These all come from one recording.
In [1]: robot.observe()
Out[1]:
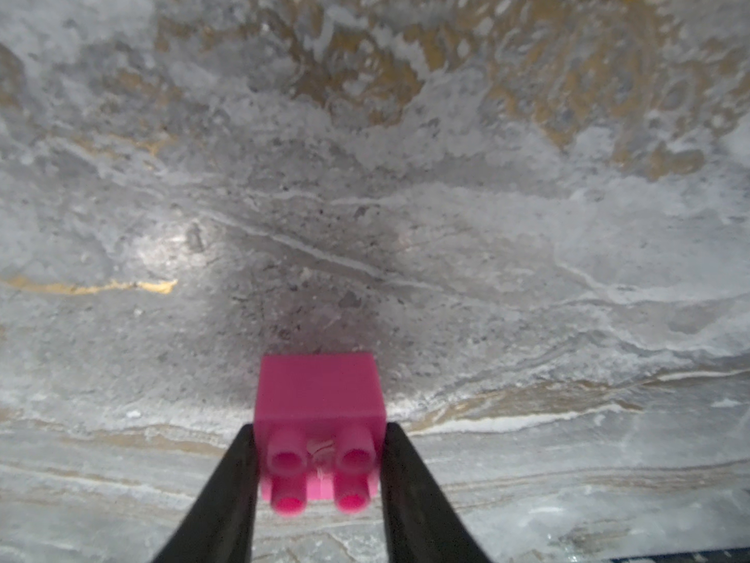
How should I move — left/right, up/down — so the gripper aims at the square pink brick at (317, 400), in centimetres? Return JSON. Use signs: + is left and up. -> {"left_cm": 0.2, "up_cm": 1.7}
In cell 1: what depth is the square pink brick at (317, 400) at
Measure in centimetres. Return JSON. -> {"answer_cm": 8.7}
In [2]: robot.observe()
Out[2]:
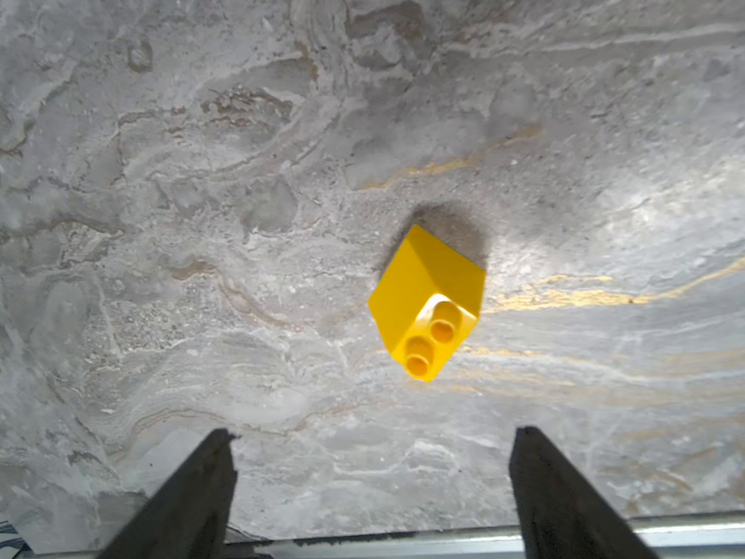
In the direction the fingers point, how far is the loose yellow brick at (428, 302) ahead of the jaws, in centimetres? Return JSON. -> {"answer_cm": 4.0}
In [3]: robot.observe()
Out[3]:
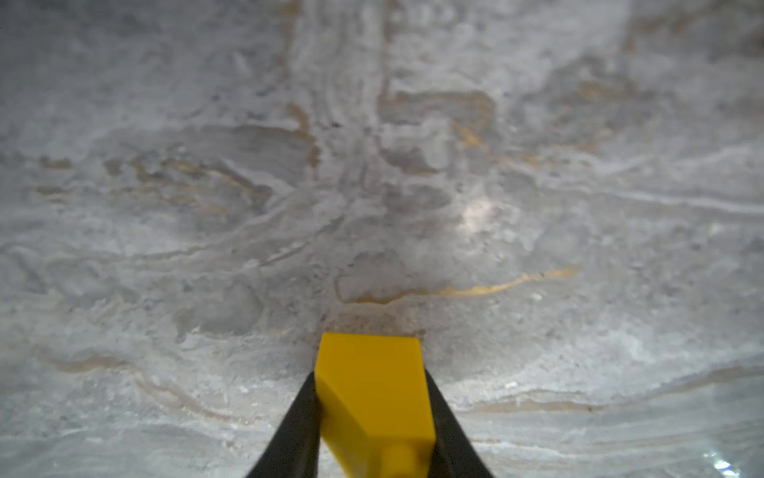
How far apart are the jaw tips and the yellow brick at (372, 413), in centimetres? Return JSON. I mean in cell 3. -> {"answer_cm": 2.5}
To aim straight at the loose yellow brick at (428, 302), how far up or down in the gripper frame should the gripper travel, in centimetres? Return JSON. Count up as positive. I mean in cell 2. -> {"up_cm": 1.0}
